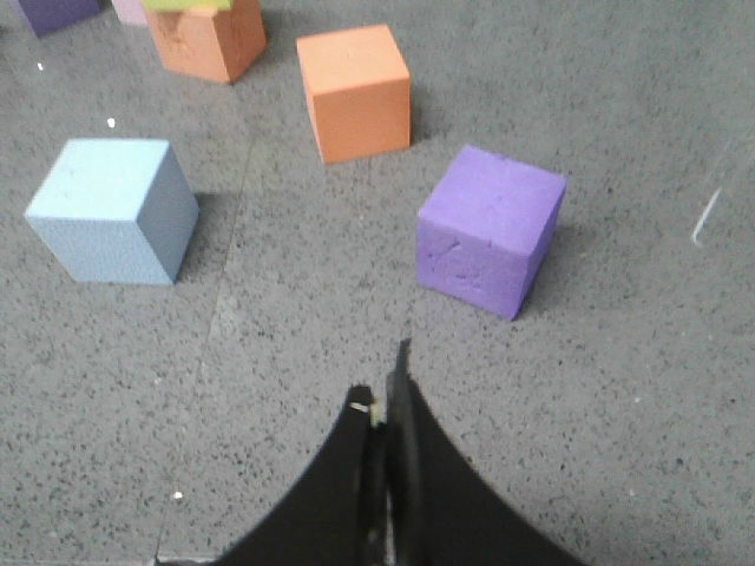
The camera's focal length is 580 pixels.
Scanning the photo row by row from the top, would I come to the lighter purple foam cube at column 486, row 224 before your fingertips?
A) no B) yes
B)

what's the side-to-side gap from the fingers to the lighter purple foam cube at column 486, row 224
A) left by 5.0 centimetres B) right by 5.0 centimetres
B)

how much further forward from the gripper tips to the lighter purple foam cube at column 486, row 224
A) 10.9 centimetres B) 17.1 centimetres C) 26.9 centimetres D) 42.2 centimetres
B)

